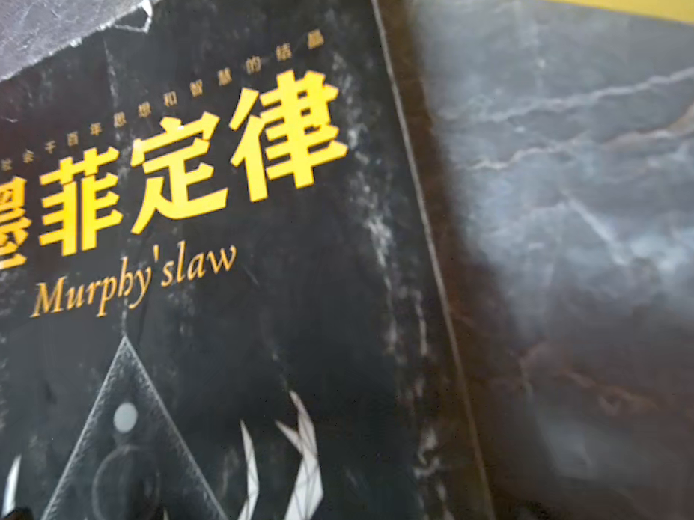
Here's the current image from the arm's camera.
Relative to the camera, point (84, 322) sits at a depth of 13.4 centimetres.
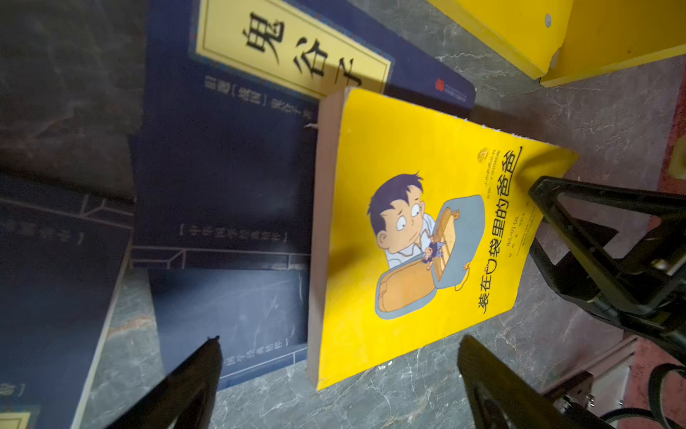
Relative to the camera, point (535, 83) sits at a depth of 23.1 centimetres.
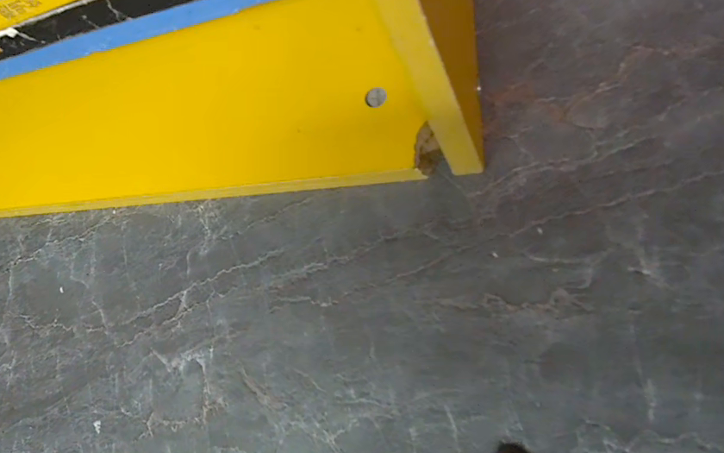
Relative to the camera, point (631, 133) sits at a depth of 25.7 centimetres.
